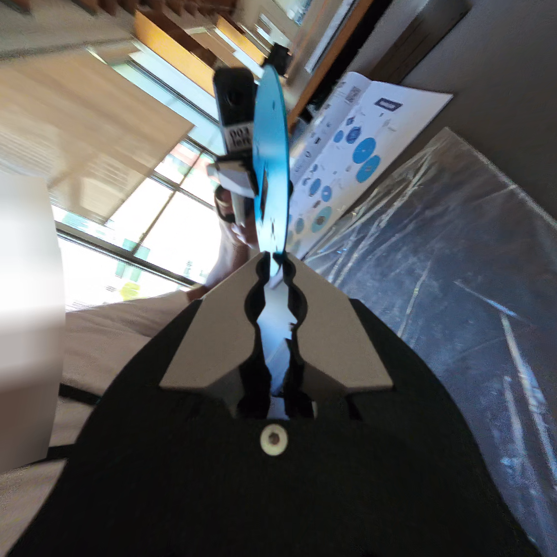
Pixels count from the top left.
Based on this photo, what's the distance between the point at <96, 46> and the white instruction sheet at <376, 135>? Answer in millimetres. Approximately 4334 mm
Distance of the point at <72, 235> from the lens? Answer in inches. Approximately 68.8 in
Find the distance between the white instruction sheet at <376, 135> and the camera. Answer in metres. Approximately 0.286 m
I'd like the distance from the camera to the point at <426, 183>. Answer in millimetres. Approximately 190 mm
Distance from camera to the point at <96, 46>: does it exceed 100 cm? Yes
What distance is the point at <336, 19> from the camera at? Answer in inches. Approximately 35.6 in
